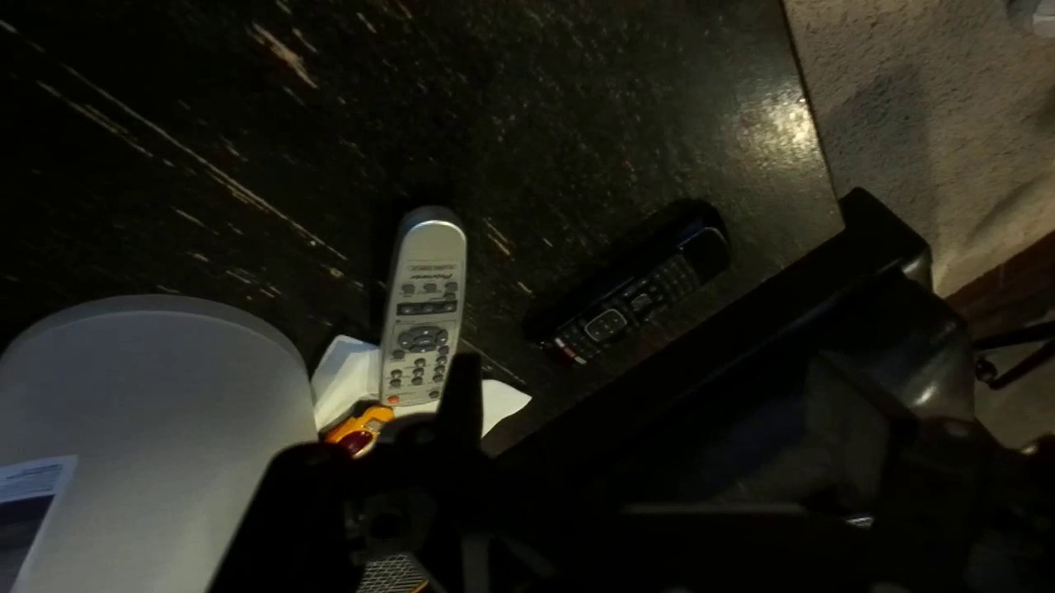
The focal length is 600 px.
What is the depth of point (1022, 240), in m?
1.330
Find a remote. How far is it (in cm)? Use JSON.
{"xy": [426, 278], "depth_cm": 33.1}
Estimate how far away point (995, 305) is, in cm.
151.0
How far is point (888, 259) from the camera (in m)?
0.769
